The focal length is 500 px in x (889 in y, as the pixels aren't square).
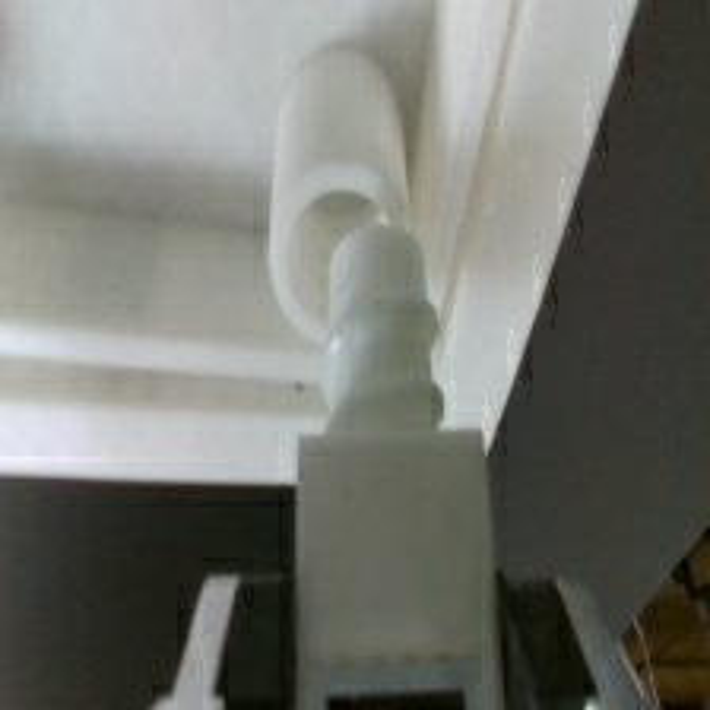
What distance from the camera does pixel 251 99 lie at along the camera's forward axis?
127mm

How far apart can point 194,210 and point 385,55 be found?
58 mm

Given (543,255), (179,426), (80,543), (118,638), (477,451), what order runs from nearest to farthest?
(477,451) < (543,255) < (179,426) < (80,543) < (118,638)

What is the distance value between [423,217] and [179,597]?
177mm

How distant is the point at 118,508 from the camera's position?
0.207 m

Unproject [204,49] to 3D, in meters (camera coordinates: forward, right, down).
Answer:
(0.120, -0.037, -0.040)

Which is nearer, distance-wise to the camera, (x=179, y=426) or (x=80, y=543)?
(x=179, y=426)

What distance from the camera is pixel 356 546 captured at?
0.250 ft

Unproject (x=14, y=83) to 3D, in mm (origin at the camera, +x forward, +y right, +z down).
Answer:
(120, -83, -36)

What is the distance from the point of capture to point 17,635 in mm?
253

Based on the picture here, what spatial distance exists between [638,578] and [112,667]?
0.282 m

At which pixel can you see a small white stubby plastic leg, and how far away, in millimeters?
(394,524), 77 millimeters

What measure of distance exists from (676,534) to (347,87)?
0.215 metres

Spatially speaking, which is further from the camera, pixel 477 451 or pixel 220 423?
pixel 220 423

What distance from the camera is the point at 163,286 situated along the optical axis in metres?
0.137

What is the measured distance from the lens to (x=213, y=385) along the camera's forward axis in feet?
0.474

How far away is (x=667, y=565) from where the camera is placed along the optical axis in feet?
0.839

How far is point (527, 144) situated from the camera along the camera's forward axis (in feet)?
0.348
